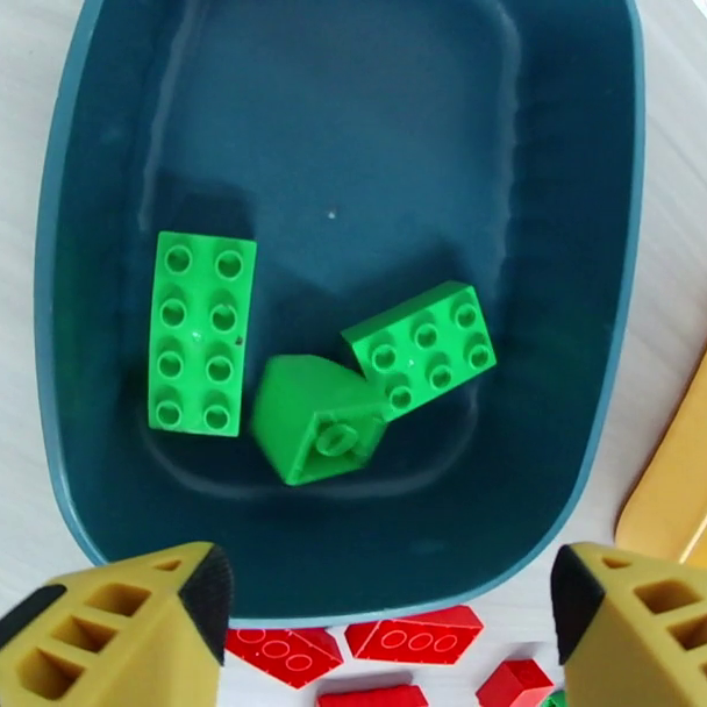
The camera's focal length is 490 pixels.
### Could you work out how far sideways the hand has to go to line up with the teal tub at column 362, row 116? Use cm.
left: 0.7

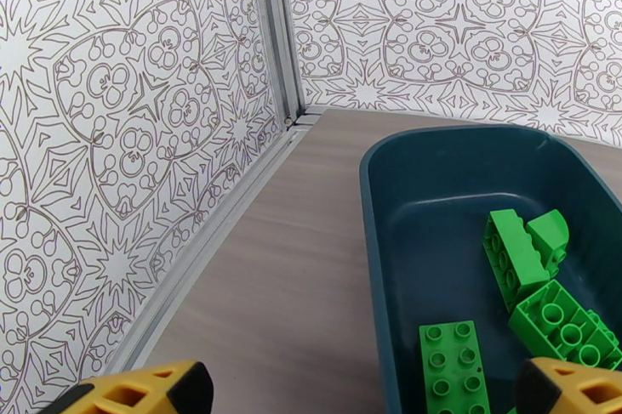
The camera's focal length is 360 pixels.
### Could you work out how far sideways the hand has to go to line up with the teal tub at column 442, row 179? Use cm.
right: 7.3

